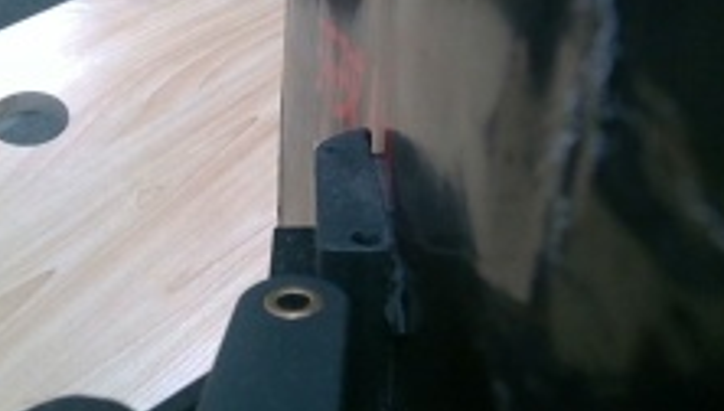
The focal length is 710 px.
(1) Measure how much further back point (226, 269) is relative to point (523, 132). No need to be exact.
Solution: 34 cm.
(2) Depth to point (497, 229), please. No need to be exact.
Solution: 7 cm.
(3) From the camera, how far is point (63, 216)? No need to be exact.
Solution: 40 cm.
